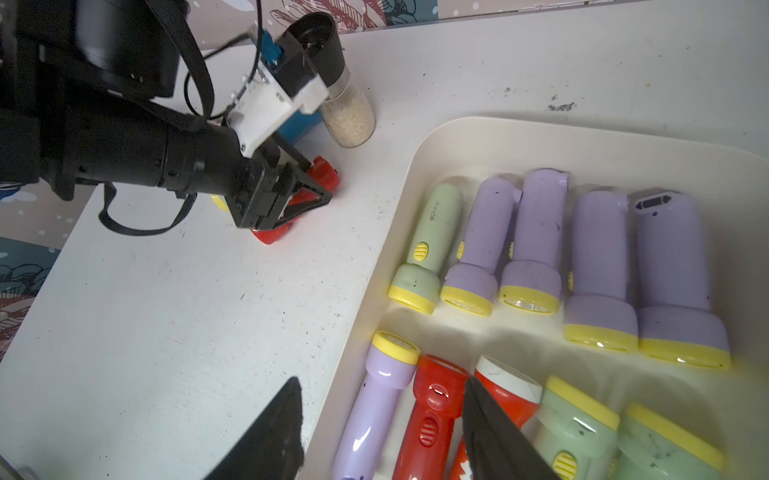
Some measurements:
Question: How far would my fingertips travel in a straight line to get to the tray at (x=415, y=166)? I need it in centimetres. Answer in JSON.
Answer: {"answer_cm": 19.5}

